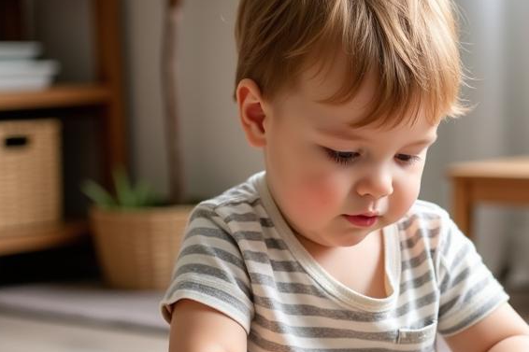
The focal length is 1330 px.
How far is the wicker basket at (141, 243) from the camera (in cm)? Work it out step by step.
Opposite edges: (89, 215), (190, 215)
Physical span ≈ 23.8 cm
Apparent span = 190 − 89 = 101 px
Depth = focal length × physical span / apparent span = 1330 × 23.8 / 101 = 313.4 cm
